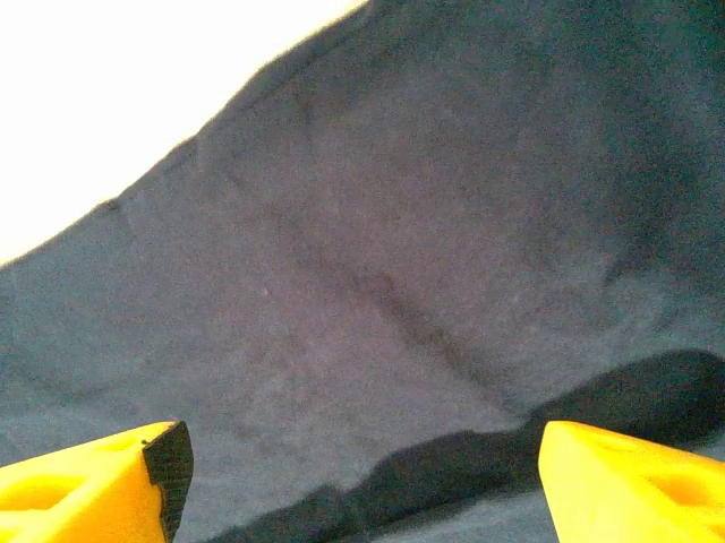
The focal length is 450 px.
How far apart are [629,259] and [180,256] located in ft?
0.54

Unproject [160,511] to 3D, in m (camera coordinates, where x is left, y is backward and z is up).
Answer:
(0.038, -0.082, -0.044)

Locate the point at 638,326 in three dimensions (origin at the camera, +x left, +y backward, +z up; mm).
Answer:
(-79, -127, -14)

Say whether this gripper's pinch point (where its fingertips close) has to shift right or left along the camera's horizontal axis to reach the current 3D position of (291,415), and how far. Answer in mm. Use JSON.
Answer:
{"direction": "left", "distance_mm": 31}

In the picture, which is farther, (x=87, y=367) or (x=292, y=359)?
(x=87, y=367)

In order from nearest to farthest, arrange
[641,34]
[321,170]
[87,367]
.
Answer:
[641,34] → [321,170] → [87,367]

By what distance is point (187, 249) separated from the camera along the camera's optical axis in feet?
0.61

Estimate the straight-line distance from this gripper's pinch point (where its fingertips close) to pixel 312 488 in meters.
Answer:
0.12

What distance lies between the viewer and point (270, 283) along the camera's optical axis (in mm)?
174

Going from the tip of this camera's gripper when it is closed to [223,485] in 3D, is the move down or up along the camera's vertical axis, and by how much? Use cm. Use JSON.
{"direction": "down", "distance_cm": 6.9}

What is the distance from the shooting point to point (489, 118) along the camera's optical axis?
0.13 meters

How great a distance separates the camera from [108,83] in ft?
0.58

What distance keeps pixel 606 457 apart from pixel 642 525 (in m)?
0.01

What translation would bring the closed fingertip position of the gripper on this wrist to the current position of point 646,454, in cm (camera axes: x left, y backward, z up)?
(-4.7, 1.9, 0.5)

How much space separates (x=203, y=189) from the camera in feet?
0.57

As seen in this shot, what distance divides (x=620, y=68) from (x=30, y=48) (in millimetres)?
225

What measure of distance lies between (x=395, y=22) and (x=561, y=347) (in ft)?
0.36

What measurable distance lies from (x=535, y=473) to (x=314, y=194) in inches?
4.85

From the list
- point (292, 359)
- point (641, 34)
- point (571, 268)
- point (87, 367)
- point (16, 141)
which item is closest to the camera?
point (641, 34)

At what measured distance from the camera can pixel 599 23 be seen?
0.11 meters

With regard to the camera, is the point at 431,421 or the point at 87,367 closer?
the point at 431,421

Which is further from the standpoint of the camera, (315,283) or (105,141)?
(105,141)

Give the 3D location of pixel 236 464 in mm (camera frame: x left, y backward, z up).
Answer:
(60, -211, -90)

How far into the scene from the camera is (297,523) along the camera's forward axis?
20.6cm

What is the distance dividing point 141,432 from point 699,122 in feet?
0.48

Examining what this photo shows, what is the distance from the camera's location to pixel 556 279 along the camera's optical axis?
0.13 m

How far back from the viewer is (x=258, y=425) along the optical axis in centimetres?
19.7
